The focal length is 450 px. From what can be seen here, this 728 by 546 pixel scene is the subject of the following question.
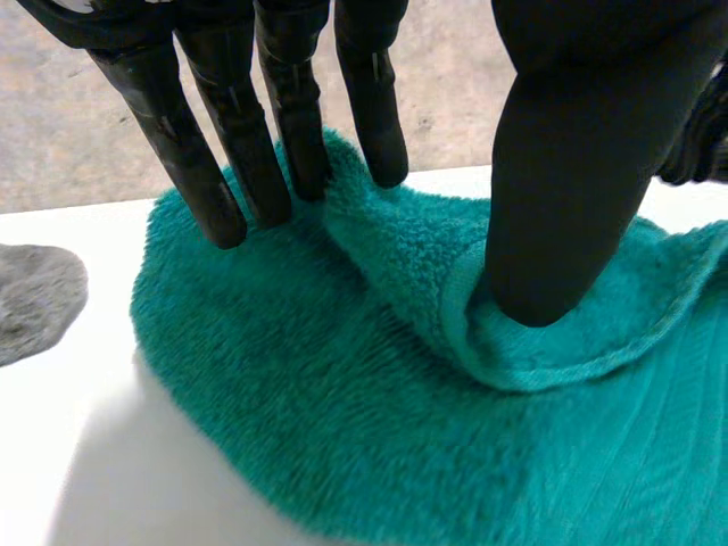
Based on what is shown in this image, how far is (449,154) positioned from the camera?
2.408 feet

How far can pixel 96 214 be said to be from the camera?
502 millimetres

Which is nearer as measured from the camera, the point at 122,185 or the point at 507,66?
the point at 122,185

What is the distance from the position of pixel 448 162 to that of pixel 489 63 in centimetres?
16.5

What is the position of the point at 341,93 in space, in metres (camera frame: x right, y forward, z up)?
(-0.033, 0.635, 0.261)

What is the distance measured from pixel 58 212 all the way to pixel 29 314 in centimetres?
39.8

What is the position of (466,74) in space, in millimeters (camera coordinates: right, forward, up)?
(160, 698, 318)

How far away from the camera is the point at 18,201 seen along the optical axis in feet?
1.740

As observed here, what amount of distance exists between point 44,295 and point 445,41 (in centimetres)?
64.2

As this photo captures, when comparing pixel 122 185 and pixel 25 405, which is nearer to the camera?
pixel 25 405

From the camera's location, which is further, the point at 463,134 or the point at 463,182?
the point at 463,134

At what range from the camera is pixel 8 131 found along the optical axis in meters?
0.505

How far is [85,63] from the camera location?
0.511 meters

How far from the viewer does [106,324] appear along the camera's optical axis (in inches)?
8.99

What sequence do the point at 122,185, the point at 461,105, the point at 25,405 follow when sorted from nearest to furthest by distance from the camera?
the point at 25,405 < the point at 122,185 < the point at 461,105

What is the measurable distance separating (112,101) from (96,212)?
137 millimetres

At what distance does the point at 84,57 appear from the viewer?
0.509 meters

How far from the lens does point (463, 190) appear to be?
1.781 feet

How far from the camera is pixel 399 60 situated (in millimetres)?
651

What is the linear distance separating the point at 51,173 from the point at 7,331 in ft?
1.415

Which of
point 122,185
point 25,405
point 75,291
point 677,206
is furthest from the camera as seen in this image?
point 122,185

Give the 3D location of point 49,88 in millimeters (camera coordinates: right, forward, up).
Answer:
(-361, 506, 216)

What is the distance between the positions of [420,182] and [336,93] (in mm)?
175
